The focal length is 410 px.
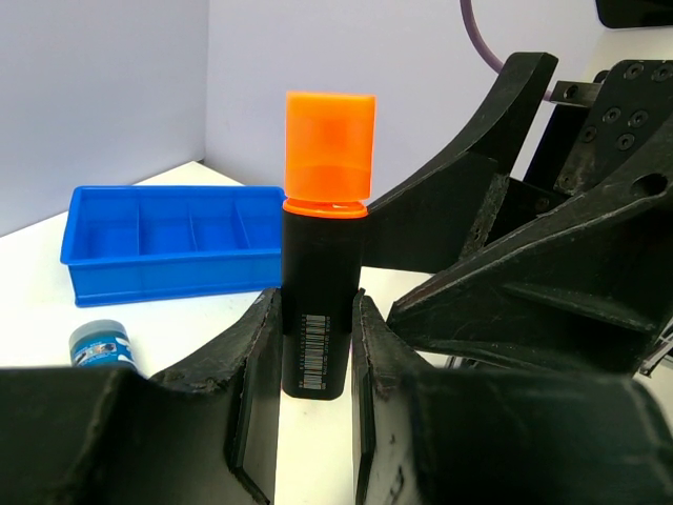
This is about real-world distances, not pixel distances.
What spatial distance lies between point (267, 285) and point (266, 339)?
592 millimetres

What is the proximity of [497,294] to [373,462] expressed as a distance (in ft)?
0.23

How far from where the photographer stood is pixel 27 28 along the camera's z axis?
22.21 inches

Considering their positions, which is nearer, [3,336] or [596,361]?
[596,361]

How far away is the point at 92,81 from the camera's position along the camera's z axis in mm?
675

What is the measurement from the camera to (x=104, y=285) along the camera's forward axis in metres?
0.57

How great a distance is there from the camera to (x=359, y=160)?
0.12 meters

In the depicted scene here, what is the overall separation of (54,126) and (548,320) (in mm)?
772

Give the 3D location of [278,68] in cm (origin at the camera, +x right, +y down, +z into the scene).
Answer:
(-11.5, -36.9, 80.9)

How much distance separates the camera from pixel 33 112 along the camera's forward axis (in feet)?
2.02

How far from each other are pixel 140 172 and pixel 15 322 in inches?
16.26

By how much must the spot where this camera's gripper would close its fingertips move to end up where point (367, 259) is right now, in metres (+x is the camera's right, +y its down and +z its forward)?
(0.019, -0.015, 0.022)

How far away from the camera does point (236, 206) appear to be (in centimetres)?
76.6

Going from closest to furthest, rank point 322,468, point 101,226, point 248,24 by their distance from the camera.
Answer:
point 322,468 < point 101,226 < point 248,24

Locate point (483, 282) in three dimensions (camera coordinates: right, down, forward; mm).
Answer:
(40, 7, 112)

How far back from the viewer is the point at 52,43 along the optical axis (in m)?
0.60

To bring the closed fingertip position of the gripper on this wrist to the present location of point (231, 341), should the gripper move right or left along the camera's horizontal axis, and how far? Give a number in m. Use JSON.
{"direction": "left", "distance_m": 0.018}

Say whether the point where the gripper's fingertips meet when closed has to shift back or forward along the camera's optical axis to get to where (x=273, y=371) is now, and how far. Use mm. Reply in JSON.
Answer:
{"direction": "back", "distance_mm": 42}

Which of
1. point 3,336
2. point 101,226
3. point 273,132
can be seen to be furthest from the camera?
point 273,132

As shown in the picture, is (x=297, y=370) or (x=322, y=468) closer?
(x=297, y=370)

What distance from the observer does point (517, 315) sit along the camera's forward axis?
12.1 cm

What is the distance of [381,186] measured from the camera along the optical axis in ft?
2.71

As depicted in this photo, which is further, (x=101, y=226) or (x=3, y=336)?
(x=101, y=226)

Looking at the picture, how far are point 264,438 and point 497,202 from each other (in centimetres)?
13.8

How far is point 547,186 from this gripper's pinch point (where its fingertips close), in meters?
0.11

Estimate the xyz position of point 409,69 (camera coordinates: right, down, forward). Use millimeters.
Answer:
(124, -317, 699)

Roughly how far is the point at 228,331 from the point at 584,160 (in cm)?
14.2
